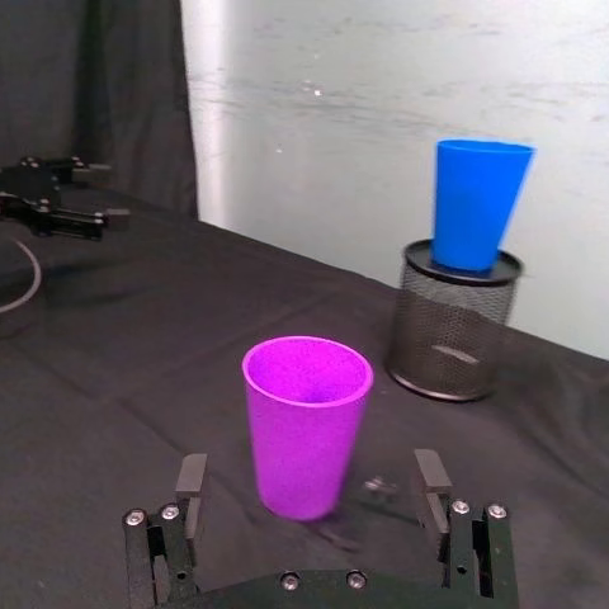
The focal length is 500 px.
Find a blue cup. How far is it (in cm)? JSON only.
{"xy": [481, 174], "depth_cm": 31.4}
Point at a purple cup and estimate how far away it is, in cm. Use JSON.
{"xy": [308, 383], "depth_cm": 28.1}
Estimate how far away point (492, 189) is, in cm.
31.7
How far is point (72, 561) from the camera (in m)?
0.234
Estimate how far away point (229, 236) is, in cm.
69.6
